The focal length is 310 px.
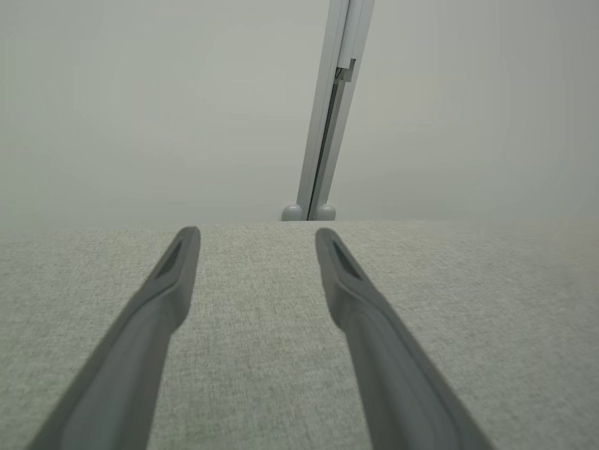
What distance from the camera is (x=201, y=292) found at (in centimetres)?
17.5

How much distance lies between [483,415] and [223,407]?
0.107m

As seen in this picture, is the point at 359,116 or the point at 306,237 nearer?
the point at 306,237

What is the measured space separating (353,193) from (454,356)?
477mm

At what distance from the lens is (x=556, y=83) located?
617mm

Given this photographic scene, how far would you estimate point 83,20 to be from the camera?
35.9 centimetres

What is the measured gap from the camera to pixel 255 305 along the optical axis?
17.1 centimetres

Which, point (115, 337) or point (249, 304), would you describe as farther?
point (249, 304)

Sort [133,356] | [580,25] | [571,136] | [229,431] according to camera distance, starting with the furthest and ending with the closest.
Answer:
[571,136] → [580,25] → [229,431] → [133,356]

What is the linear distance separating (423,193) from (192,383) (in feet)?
2.076

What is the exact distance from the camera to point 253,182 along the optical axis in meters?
0.546

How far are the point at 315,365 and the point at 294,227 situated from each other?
14.8 centimetres

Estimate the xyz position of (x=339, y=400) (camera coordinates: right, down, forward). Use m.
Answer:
(0.016, 0.072, 0.128)

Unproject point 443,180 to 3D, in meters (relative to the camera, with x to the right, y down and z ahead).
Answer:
(0.297, -0.093, 0.661)

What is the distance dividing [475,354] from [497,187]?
66.8 centimetres

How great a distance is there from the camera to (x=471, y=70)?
1.813 ft

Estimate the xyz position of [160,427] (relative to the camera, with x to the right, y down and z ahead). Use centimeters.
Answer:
(-5.0, 7.4, 10.7)

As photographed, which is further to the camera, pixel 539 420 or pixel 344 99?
pixel 344 99

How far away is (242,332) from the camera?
152 mm

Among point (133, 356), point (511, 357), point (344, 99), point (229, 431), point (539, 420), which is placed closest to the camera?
point (133, 356)

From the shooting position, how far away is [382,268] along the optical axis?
22.5 centimetres

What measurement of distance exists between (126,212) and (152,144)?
132 millimetres

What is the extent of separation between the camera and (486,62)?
0.553m
